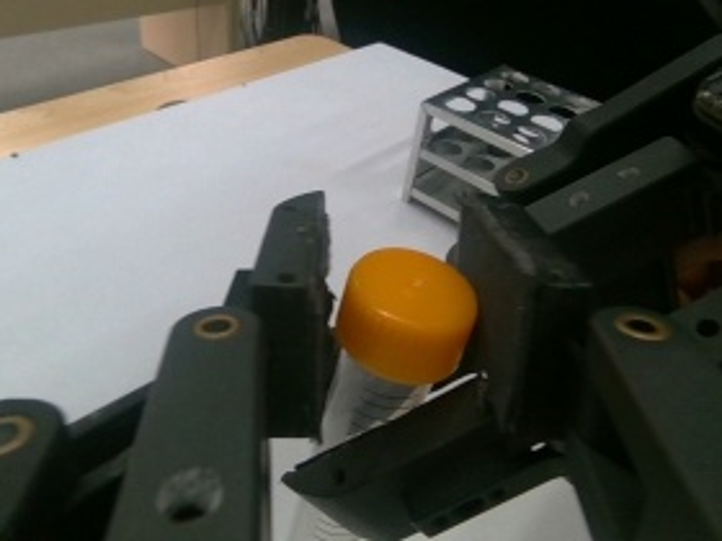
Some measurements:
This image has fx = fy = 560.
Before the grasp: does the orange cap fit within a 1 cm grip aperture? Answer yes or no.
No.
